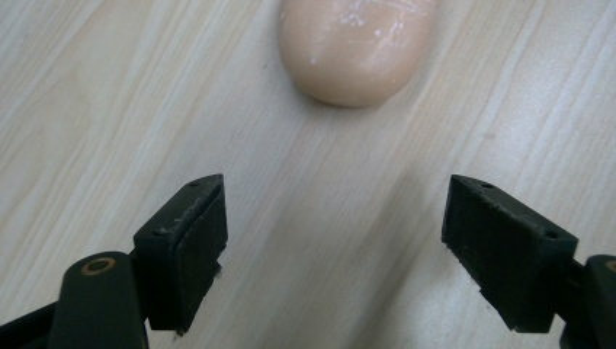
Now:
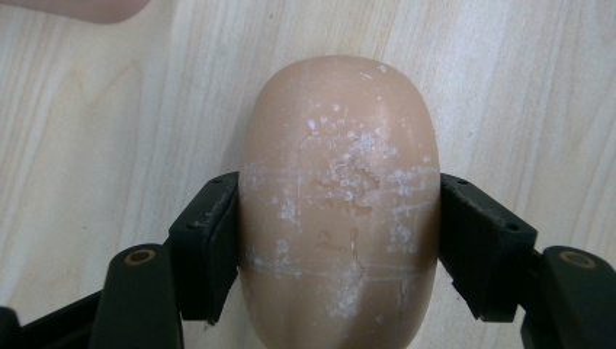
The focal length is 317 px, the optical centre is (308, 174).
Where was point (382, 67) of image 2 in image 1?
out of view
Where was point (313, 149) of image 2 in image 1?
out of view
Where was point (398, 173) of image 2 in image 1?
out of view
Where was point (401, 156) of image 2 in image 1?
out of view
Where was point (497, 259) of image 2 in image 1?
on the gripper
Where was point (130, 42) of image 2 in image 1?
out of view
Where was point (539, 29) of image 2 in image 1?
out of view
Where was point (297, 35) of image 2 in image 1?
out of view
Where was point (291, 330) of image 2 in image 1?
out of view
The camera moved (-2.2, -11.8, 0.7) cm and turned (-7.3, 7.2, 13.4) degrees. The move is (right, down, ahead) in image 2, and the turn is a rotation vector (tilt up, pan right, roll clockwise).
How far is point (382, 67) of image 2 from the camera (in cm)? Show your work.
Same point in image 1: out of view, so can't triangulate
Depth ≈ 8.5 cm
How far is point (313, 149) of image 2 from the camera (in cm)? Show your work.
Same point in image 1: out of view, so can't triangulate
Depth ≈ 7.4 cm
